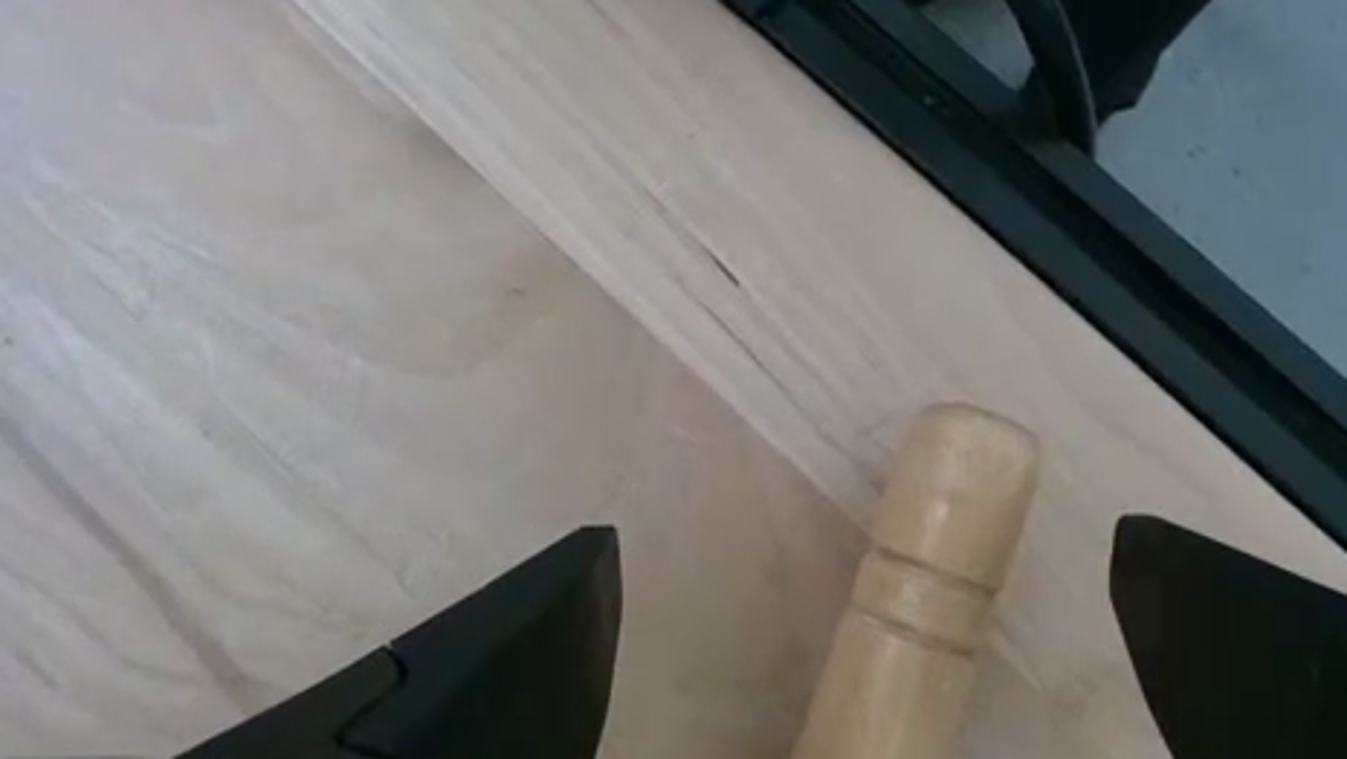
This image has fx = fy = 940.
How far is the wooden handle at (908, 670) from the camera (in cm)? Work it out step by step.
Actual size ≈ 1.8 cm
Opposite edges: (833, 644), (972, 693)
Apparent size = √((972 − 833)² + (693 − 644)²) = 147 px
Depth = focal length × actual size ÷ apparent size = 940 × 1.8 ÷ 147 = 11.5 cm
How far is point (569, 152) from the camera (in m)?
0.131
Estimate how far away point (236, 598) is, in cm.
11.7
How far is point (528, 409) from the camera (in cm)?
12.4
